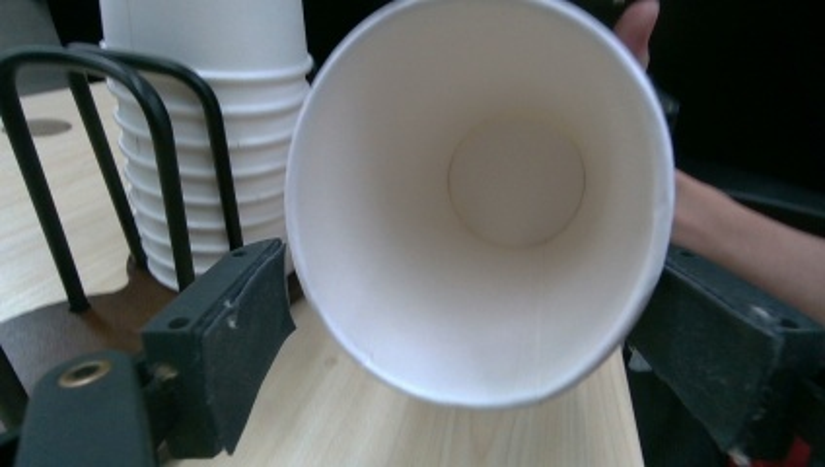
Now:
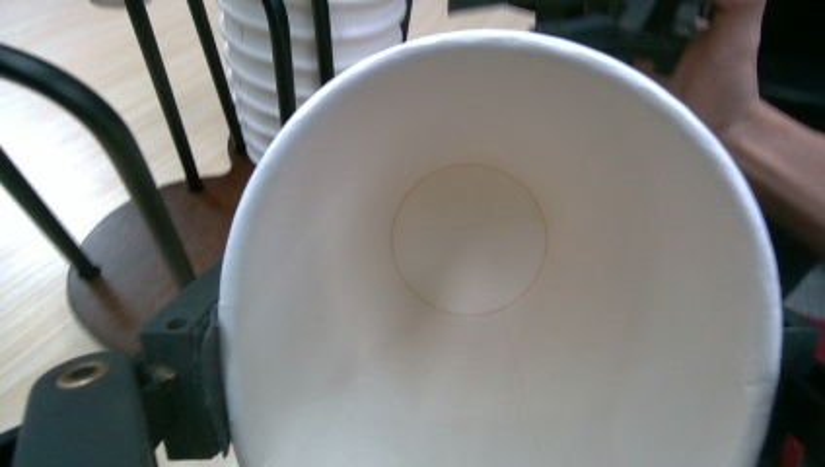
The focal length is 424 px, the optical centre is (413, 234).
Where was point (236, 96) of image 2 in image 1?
[135, 209]
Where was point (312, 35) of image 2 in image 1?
[207, 144]
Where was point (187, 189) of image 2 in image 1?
[68, 310]
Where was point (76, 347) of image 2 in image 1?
out of view
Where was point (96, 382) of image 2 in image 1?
on the gripper
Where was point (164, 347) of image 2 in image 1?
on the gripper
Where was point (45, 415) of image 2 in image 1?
on the gripper
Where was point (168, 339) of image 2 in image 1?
on the gripper
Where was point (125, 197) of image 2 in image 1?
out of view
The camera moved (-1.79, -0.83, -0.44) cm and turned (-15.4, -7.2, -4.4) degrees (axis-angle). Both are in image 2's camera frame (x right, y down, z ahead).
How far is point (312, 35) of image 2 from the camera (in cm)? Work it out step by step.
Same point in image 1: (207, 144)
Lens distortion: small
Without the rotation = (207, 144) rotated by (15.4, 7.2, 4.4) degrees = (265, 8)
Disparity in x = 265 - 312 = -47 px
Pixels from centre = 265 - 413 = -148 px
Depth = (focal length * move right - pixels from centre * move ahead) / disparity = (424 * (-1.79) - (-148) * (-0.44)) / (-47) = (-758.96 - 65.12) / (-47) = -824.08 / (-47) = 17.5 cm
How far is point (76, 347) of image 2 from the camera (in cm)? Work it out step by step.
Same point in image 1: out of view, so can't triangulate
Depth by eye: about 17.3 cm
